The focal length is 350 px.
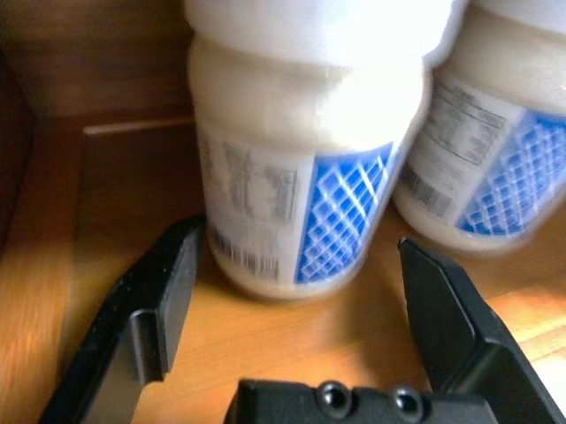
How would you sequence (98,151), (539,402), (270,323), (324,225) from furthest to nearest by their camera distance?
(98,151), (270,323), (324,225), (539,402)

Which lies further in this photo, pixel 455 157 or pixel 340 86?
pixel 455 157

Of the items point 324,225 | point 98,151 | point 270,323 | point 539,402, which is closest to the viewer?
point 539,402

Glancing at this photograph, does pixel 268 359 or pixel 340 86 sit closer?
pixel 340 86

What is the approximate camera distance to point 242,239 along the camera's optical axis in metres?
0.098

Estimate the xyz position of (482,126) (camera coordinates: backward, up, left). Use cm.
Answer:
(-10.4, 2.6, -6.0)

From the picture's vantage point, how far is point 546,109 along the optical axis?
93mm

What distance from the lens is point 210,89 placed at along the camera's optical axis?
0.074 m

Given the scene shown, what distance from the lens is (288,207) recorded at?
0.085 metres

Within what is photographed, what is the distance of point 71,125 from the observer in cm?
18.4

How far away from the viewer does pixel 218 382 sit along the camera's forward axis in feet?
0.322

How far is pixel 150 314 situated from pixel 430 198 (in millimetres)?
104

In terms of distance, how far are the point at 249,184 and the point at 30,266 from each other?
95mm

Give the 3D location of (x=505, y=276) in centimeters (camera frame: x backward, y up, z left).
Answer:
(-13.3, -2.4, -8.5)

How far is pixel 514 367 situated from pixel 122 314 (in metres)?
0.078

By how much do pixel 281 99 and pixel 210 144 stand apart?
0.023m

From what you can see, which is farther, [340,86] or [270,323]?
[270,323]

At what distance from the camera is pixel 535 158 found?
104 mm

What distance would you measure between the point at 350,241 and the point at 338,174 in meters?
0.028

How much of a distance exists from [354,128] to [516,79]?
0.055 metres

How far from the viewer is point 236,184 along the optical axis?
0.280 ft

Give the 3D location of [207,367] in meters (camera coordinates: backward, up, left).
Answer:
(-0.101, -0.045, 0.022)

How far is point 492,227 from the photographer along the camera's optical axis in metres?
0.124
